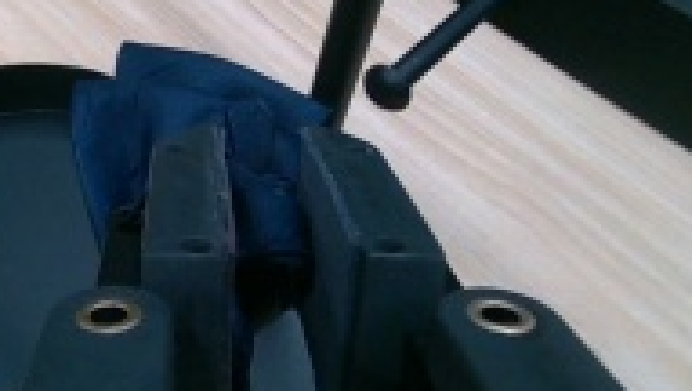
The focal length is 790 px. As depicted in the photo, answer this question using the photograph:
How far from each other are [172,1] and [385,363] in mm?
355

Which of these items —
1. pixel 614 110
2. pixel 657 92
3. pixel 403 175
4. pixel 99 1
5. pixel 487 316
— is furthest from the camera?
pixel 614 110

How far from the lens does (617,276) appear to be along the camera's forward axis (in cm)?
35.6

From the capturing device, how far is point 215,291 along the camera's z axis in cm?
7.5

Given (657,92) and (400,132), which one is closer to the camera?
(657,92)

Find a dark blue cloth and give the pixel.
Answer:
[182,121]

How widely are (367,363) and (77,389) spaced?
0.032 m

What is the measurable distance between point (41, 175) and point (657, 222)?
0.270 m

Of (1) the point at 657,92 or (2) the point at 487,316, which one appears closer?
(2) the point at 487,316

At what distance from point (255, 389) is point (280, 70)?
167 mm

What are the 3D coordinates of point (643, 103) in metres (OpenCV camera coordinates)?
(0.053, -0.017, 0.156)

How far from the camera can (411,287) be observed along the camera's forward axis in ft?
0.259

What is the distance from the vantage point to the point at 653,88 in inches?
6.02

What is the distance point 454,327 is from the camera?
0.237 feet

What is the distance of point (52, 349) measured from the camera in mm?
63

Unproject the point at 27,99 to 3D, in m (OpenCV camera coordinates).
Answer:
(-0.140, -0.042, 0.328)

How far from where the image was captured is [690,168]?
40.4 cm

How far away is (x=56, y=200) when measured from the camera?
312 mm
